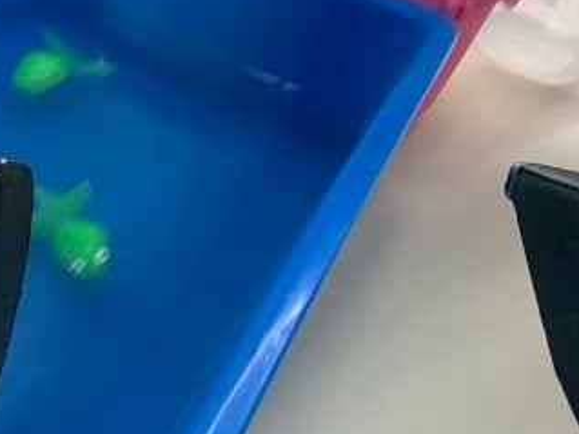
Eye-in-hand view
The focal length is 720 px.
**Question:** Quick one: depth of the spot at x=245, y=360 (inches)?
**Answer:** 6.1 in, roughly.

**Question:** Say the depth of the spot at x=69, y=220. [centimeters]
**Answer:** The spot at x=69, y=220 sits about 23.2 cm away.

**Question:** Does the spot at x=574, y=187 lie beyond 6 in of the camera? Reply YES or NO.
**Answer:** NO

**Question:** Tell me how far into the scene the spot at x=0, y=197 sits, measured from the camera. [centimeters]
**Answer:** Looks like 8.2 cm.

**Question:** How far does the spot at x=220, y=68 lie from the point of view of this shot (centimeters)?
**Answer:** 30.6 cm.

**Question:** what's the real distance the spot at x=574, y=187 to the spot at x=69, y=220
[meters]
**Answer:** 0.180 m or so.

